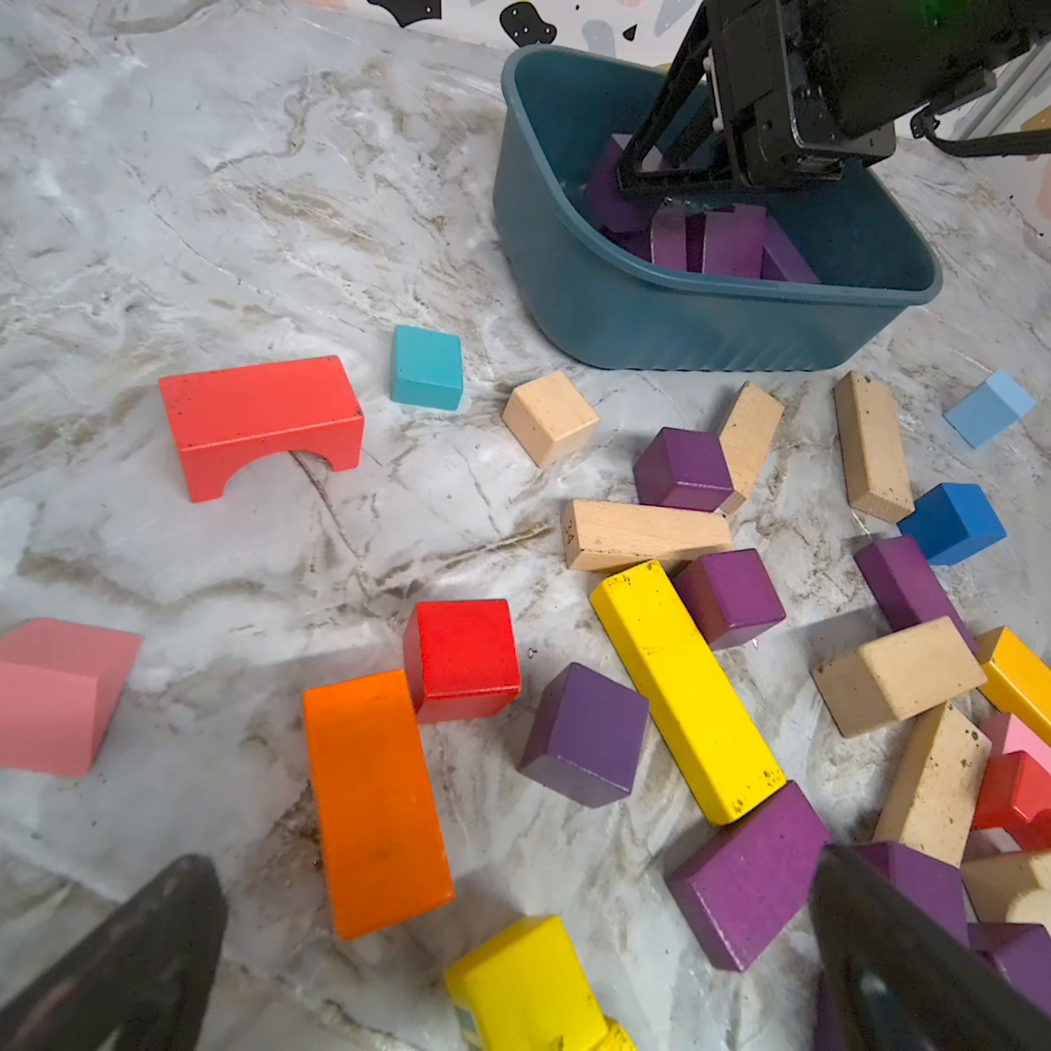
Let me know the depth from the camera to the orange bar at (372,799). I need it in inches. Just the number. 6.0
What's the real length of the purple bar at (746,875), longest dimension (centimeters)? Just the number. 5.8
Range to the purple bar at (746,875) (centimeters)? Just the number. 18.9
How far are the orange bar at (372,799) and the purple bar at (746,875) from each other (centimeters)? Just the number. 12.3
